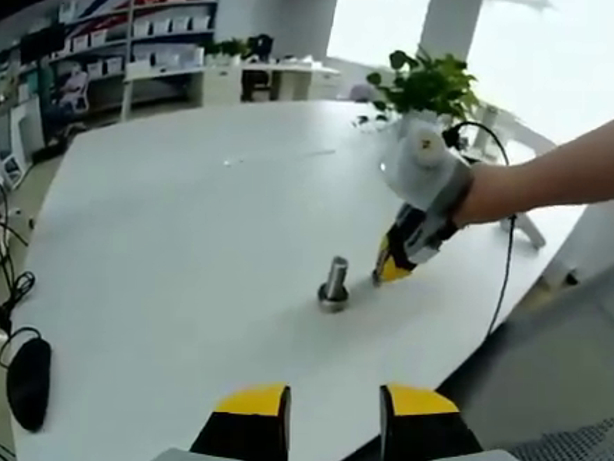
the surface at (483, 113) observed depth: 106.1 centimetres.
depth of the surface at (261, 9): 433.9 centimetres.
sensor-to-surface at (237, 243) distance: 42.7 centimetres.
